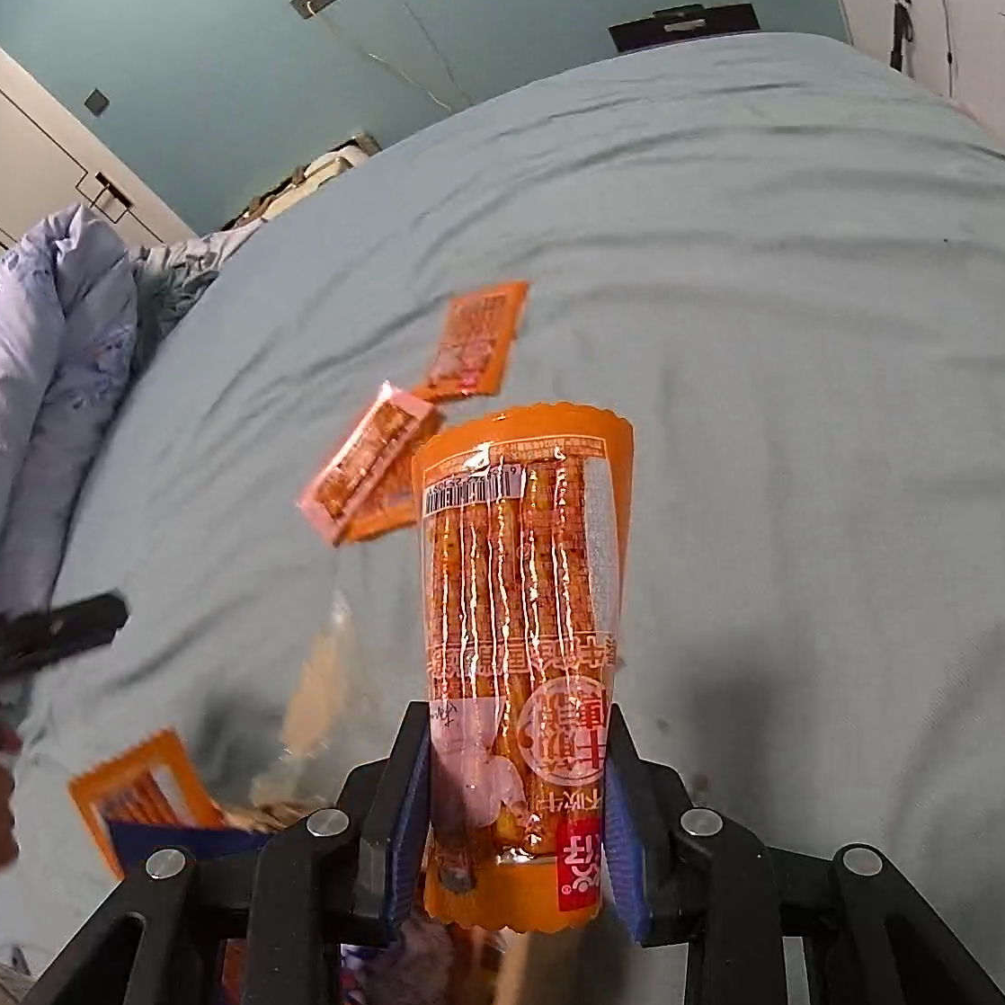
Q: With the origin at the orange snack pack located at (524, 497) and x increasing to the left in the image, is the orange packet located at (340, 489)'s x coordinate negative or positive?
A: Positive.
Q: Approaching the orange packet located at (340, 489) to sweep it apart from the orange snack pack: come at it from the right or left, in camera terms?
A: Right.
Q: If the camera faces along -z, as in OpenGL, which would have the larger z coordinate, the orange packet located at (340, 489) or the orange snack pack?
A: The orange snack pack.
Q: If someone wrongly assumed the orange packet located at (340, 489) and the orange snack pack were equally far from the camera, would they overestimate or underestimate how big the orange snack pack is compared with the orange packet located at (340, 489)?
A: Overestimate.
